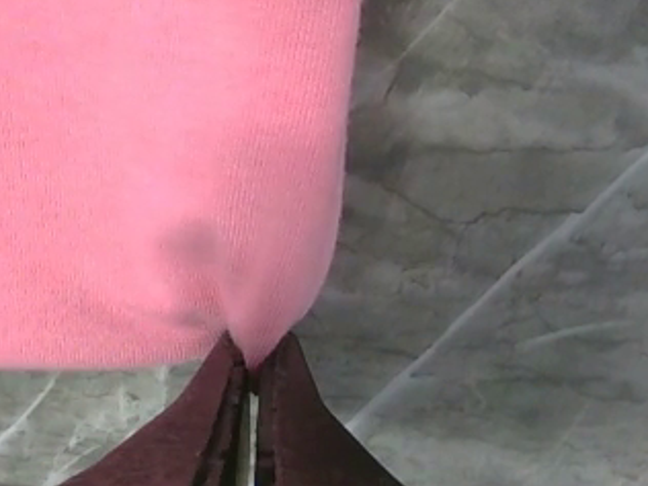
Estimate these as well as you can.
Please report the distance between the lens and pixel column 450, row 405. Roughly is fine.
Depth: 16cm.
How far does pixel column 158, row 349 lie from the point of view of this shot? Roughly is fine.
It's roughly 14cm from the lens.
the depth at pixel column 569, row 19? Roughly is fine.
Depth: 12cm.
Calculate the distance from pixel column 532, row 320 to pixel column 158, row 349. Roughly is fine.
Roughly 7cm in a straight line.
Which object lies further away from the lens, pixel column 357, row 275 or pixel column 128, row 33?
I think pixel column 357, row 275.
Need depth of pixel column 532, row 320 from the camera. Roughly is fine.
15cm from the camera.
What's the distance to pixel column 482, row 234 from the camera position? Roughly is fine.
It's roughly 14cm from the lens.
